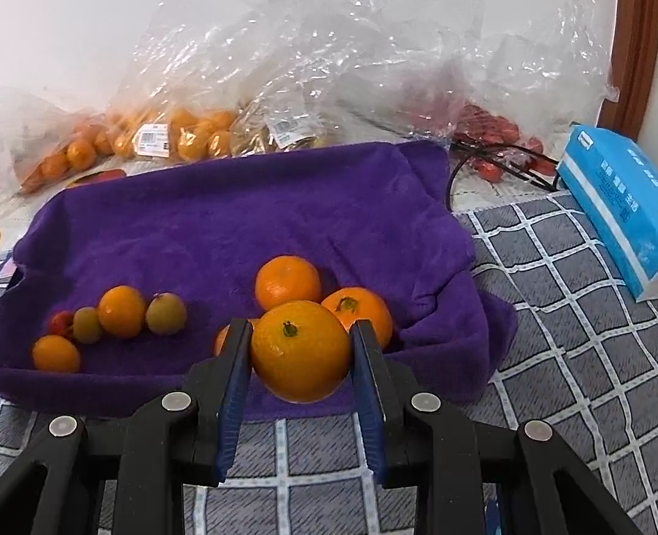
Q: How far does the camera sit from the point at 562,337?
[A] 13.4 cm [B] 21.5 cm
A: B
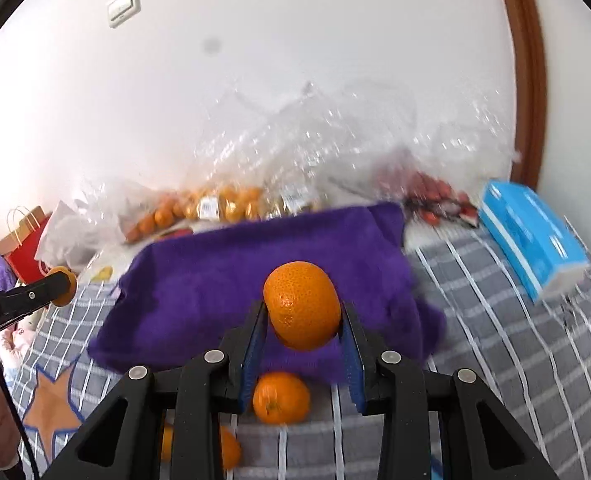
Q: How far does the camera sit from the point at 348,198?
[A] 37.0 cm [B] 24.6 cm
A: A
